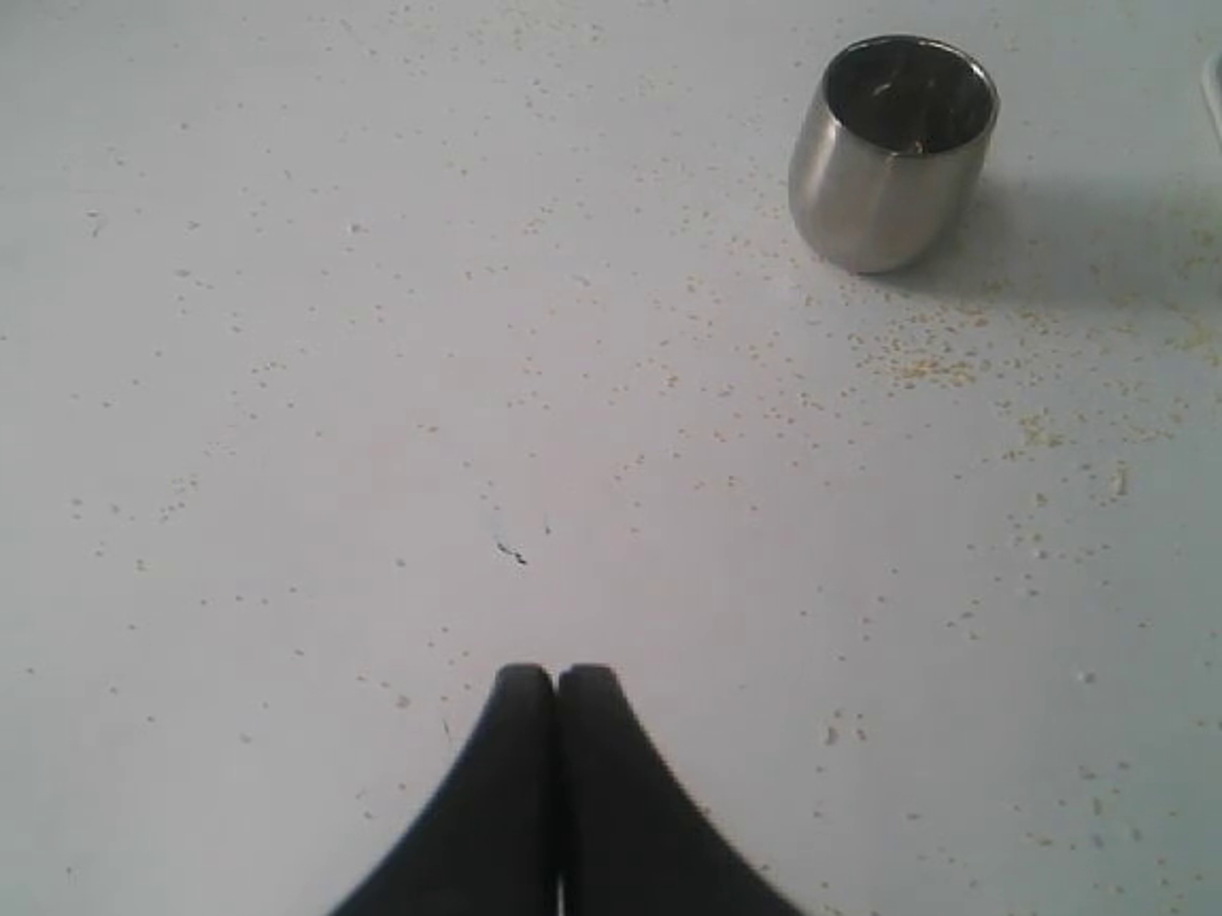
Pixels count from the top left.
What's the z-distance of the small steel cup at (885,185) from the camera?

From the lens, the small steel cup at (885,185) is about 40.2 centimetres away.

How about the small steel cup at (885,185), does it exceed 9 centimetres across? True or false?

False

